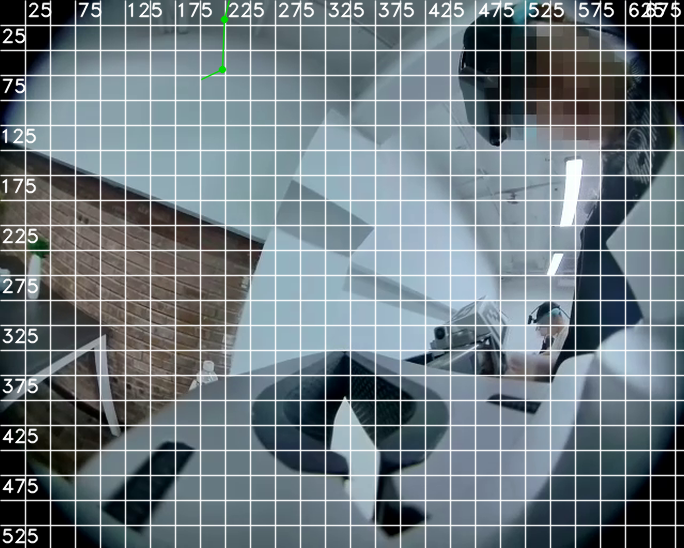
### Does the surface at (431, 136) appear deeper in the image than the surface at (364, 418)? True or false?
true

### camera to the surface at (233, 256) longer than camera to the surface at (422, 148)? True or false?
false

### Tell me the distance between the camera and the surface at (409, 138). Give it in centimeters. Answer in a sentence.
The camera is separated from the surface at (409, 138) by 104.1cm.

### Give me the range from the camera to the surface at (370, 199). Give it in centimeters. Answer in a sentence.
As far as I can tell, the surface at (370, 199) is 62.4cm from the camera.

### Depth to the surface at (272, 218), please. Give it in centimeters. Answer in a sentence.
The surface at (272, 218) appears at a camera distance of 58.0cm.

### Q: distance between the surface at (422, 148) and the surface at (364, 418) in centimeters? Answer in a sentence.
The surface at (422, 148) and the surface at (364, 418) sit about 175.0cm from each other.

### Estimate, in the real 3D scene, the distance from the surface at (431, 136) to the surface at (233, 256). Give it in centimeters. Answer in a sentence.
Measured point to point, the surface at (431, 136) and the surface at (233, 256) are 190.8cm apart.

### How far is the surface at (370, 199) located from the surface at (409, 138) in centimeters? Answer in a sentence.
The Euclidean distance from the surface at (370, 199) to the surface at (409, 138) measures 101.4cm.

